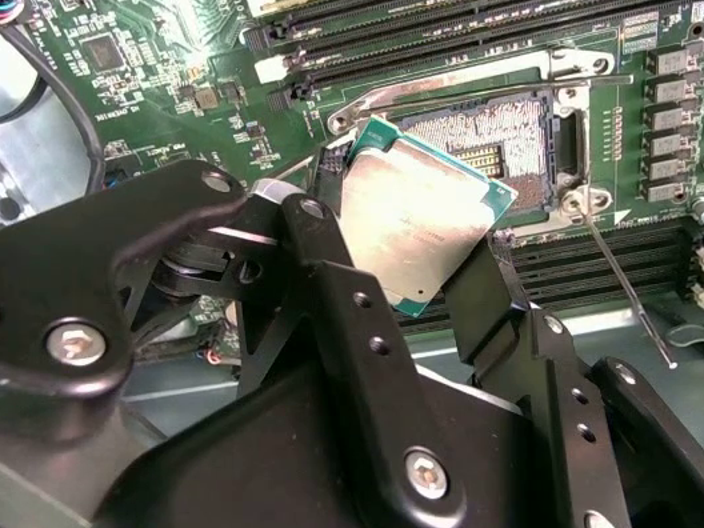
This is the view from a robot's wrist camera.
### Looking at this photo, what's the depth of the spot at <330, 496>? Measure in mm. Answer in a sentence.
From where the picture was taken, the spot at <330, 496> is about 65 mm away.

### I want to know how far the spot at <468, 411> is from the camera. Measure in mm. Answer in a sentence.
The spot at <468, 411> lies at roughly 90 mm from the camera.

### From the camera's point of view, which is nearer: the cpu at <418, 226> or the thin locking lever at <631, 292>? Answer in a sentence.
Comparing the cpu at <418, 226> with the thin locking lever at <631, 292>, the nearer to the camera is the cpu.

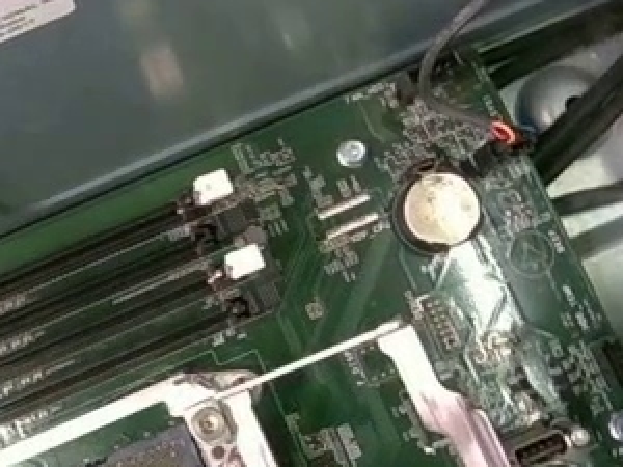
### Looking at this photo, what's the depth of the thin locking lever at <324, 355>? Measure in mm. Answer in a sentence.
From where the picture was taken, the thin locking lever at <324, 355> is about 219 mm away.

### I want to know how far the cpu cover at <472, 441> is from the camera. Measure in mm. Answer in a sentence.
The cpu cover at <472, 441> lies at roughly 221 mm from the camera.

